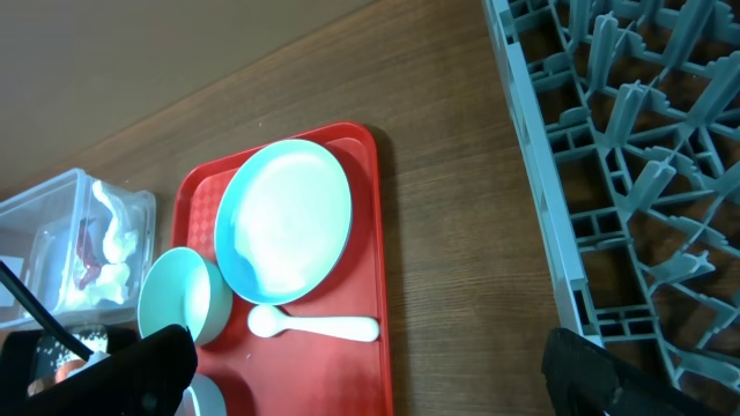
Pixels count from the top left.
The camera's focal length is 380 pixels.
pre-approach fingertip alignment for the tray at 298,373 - left 7 cm / down 23 cm
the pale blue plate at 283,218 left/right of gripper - left
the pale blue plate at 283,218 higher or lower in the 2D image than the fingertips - higher
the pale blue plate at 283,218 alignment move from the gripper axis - left 10 cm / down 12 cm
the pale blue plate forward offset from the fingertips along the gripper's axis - 31 cm
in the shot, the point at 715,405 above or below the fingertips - below
